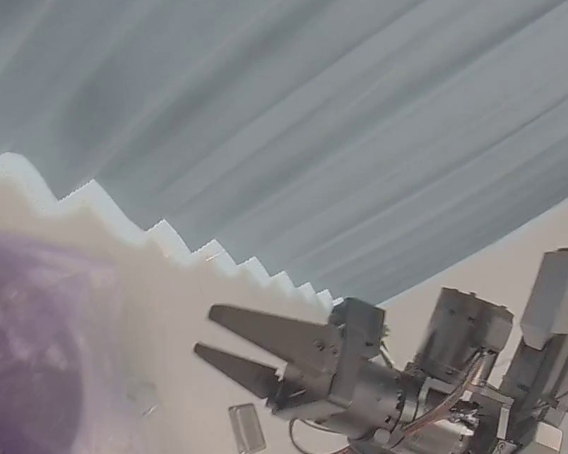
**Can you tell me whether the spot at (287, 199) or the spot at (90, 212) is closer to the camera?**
the spot at (90, 212)

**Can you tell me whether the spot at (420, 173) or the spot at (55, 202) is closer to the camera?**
the spot at (55, 202)

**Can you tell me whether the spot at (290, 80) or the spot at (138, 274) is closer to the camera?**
the spot at (290, 80)

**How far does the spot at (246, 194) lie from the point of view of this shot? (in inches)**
about 33.6 inches

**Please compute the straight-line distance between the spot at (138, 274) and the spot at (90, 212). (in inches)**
about 6.7 inches

